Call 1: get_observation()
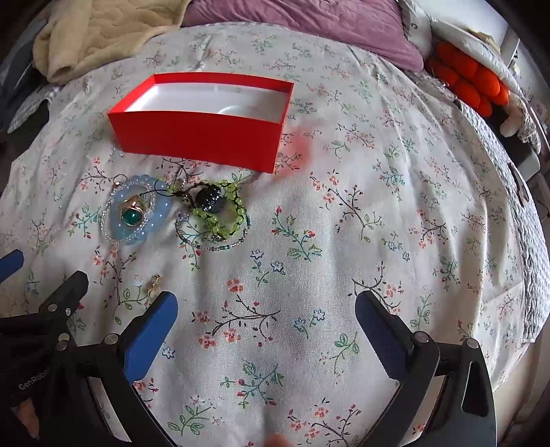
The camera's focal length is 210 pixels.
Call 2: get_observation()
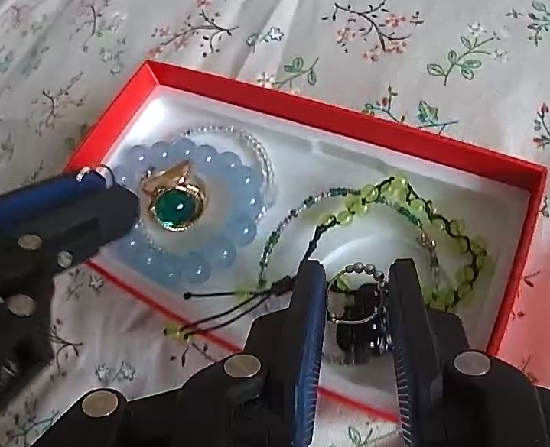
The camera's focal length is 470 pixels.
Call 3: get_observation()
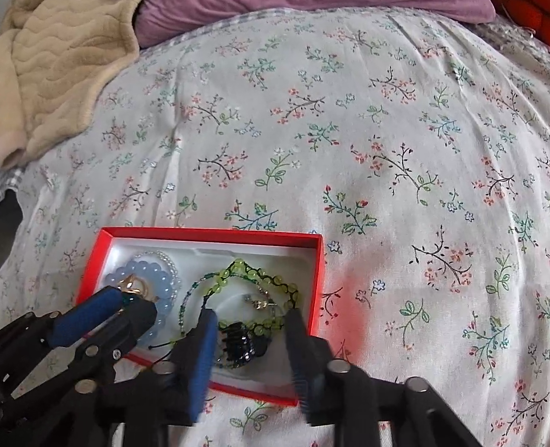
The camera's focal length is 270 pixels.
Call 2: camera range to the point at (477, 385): 0.07m
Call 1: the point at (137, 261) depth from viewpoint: 0.14m
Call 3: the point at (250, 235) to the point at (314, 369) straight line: 0.10m
